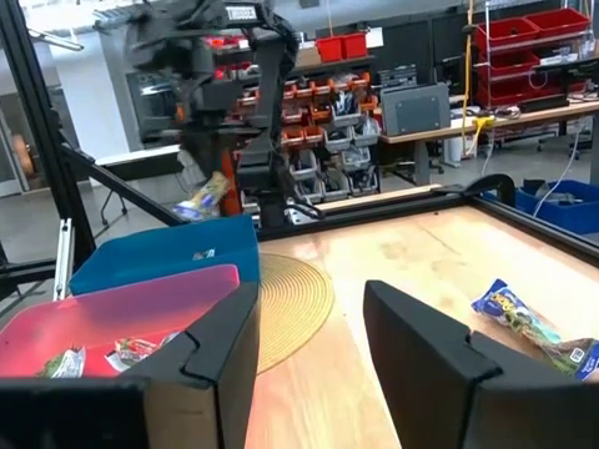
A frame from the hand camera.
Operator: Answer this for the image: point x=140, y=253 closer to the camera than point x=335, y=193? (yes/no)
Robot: Yes.
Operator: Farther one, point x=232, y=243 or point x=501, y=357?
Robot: Point x=232, y=243.
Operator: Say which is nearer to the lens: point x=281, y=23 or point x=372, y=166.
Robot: Point x=281, y=23.
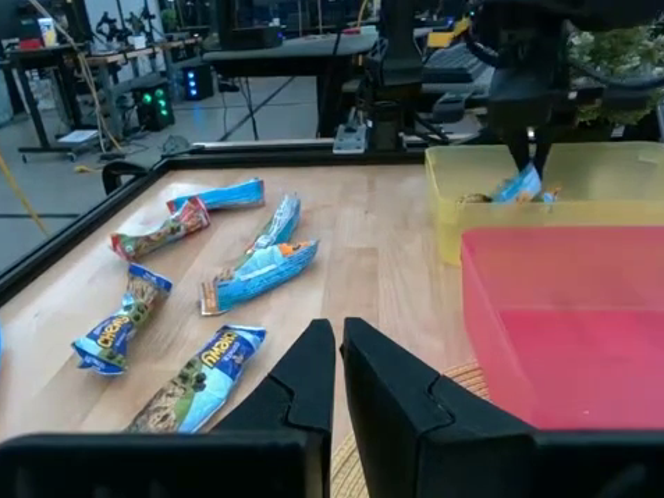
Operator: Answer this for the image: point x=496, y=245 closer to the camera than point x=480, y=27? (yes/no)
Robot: Yes.
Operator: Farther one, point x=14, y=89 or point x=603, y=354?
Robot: Point x=14, y=89.
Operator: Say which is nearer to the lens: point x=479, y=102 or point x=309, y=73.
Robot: Point x=479, y=102.
